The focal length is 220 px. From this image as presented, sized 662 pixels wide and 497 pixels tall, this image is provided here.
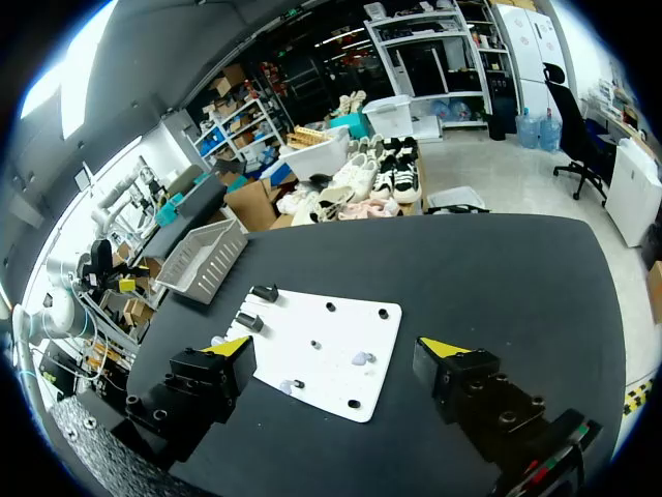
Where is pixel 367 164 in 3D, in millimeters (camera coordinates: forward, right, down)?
(979, 156, -465)

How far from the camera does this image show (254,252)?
53.5 cm

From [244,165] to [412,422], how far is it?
4117mm

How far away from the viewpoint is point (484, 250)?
10.97 inches

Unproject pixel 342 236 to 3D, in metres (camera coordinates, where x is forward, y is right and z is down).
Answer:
(0.433, 0.015, -0.047)

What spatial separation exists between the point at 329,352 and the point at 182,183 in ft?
12.572

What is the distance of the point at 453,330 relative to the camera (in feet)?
0.754

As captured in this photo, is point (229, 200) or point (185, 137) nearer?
point (229, 200)

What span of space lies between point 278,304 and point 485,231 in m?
0.375

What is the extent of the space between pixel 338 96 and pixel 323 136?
8.265 feet

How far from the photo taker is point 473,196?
4.379ft

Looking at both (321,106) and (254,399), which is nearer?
(254,399)

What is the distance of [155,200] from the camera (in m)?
1.106

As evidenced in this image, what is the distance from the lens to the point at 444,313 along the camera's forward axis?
0.250 metres

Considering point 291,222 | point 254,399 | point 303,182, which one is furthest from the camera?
point 303,182

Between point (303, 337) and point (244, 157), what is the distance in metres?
4.147

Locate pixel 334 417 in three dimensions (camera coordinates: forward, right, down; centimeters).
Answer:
(21.4, -0.1, 19.1)

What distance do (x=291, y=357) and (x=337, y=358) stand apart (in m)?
0.073

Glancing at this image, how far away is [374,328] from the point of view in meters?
0.269

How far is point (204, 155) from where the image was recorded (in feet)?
12.618

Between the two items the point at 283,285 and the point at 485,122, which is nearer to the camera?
the point at 283,285

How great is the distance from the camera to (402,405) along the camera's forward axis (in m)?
0.197

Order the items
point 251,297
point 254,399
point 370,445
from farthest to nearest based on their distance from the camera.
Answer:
point 251,297 → point 254,399 → point 370,445
